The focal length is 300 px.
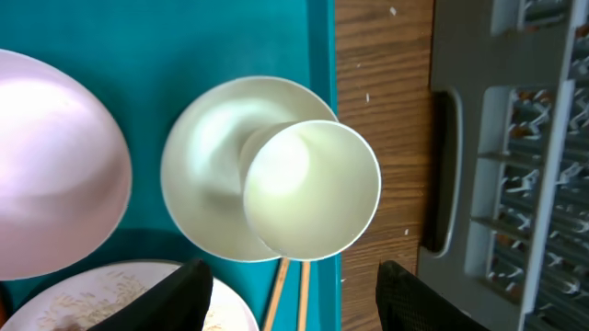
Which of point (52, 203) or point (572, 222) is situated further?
point (572, 222)

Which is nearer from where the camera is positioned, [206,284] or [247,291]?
[206,284]

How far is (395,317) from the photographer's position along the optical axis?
80 mm

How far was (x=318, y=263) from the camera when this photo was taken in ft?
0.879

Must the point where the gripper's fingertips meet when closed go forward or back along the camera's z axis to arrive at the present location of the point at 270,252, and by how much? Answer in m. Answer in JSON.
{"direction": "forward", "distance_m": 0.108}

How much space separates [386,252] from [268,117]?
18.0 cm

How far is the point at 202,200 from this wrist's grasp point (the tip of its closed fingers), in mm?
120

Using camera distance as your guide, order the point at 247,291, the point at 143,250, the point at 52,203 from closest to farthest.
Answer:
the point at 52,203 < the point at 143,250 < the point at 247,291

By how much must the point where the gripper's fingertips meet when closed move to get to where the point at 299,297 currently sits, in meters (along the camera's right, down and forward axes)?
(0.005, 0.086, 0.176)

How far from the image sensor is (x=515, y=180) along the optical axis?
216mm

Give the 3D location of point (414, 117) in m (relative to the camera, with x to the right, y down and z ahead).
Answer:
(0.107, -0.044, 0.267)

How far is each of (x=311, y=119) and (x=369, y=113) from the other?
74 mm

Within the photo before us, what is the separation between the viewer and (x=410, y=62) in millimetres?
255

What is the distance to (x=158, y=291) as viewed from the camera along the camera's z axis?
0.225ft

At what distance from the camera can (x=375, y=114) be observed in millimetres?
255

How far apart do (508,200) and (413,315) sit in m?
0.200

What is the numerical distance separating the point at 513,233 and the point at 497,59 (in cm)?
12.4

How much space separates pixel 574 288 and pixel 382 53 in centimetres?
23.9

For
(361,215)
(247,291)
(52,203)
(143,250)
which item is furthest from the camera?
(247,291)

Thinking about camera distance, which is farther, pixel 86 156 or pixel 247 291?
pixel 247 291

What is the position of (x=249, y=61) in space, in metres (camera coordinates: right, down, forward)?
(-0.033, -0.076, 0.215)

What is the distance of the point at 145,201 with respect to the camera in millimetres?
216

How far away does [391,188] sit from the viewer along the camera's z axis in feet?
0.911

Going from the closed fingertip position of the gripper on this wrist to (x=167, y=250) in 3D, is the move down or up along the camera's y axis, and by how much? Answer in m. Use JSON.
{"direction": "down", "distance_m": 0.031}

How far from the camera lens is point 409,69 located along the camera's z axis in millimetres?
255

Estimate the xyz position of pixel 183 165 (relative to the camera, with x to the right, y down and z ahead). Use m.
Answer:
(-0.069, -0.001, 0.185)

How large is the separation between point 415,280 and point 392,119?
205 millimetres
